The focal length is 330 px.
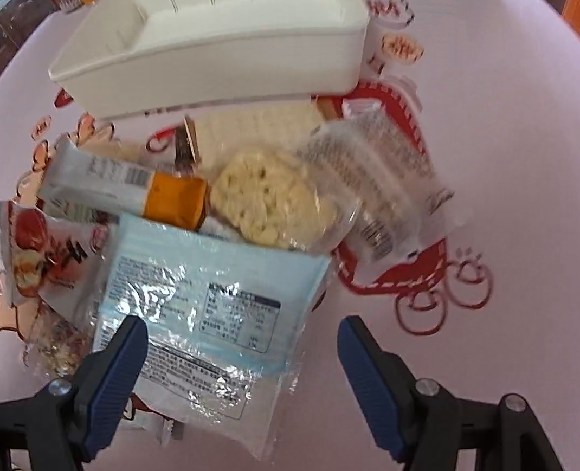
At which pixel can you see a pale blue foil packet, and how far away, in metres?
(209, 315), 0.180 metres

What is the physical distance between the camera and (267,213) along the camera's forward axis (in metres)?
0.210

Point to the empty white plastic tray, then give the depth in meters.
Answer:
[220, 60], 0.245 meters

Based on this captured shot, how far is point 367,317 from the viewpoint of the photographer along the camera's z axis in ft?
0.705

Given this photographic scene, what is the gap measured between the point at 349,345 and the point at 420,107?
0.833ft

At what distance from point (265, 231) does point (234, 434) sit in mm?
127

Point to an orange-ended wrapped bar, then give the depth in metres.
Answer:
[128, 191], 0.212 metres

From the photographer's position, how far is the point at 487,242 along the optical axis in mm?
226

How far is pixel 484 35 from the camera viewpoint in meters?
0.325

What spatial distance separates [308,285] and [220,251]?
5.5 centimetres

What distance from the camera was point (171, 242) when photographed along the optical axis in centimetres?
19.4

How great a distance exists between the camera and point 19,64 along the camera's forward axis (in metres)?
0.432

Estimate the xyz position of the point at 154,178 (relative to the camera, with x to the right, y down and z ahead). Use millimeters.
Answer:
(-98, -42, 223)

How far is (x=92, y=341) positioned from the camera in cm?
19.6

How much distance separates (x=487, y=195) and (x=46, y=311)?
1.240 ft

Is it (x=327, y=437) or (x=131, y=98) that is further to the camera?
(x=131, y=98)

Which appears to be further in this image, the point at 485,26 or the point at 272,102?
the point at 485,26

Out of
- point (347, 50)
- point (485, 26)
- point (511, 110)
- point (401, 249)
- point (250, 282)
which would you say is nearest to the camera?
point (250, 282)

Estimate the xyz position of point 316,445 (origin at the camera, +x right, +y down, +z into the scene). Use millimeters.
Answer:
(22, 136, 184)

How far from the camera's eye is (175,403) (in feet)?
0.554

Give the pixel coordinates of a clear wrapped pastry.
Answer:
(377, 185)
